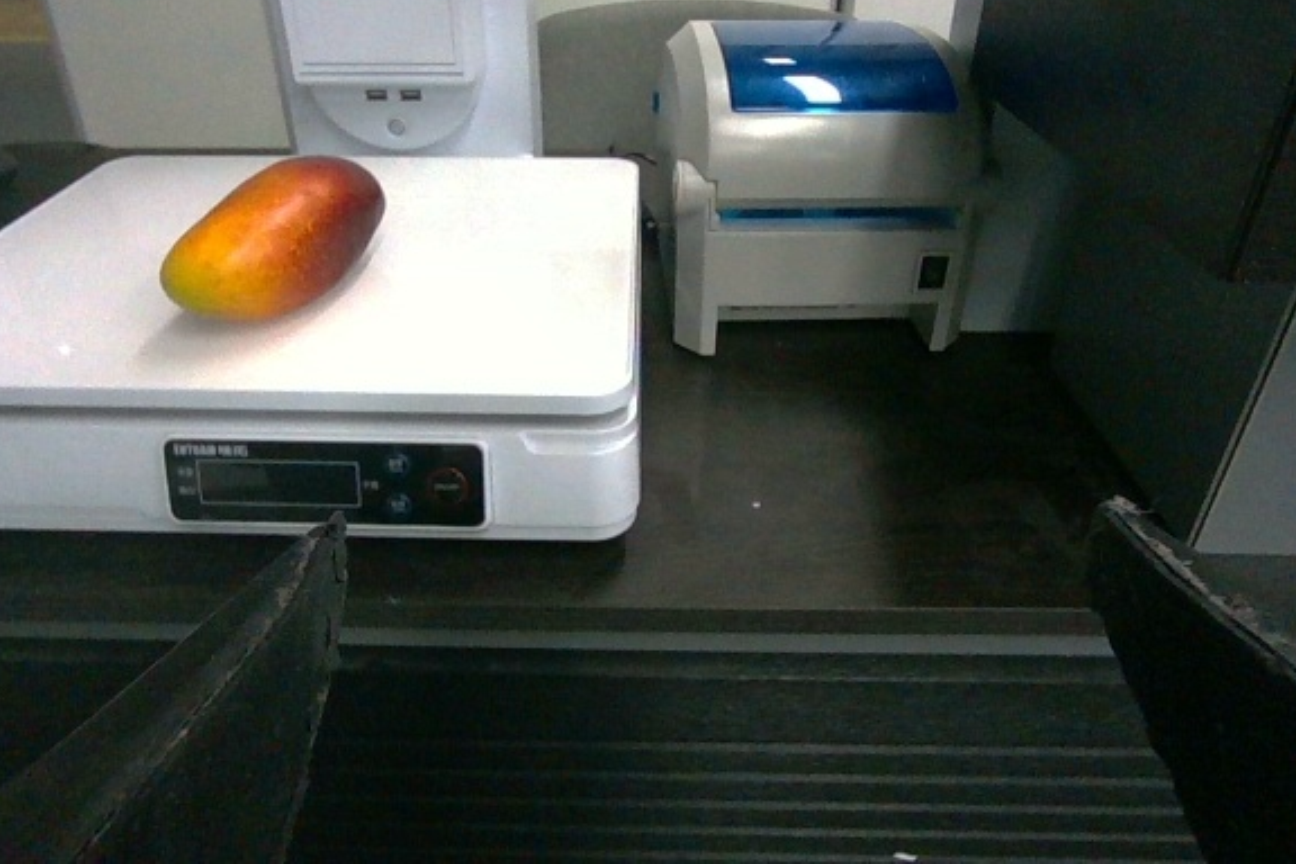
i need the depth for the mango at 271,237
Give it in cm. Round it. 39 centimeters.
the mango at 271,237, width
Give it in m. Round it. About 0.06 meters across.
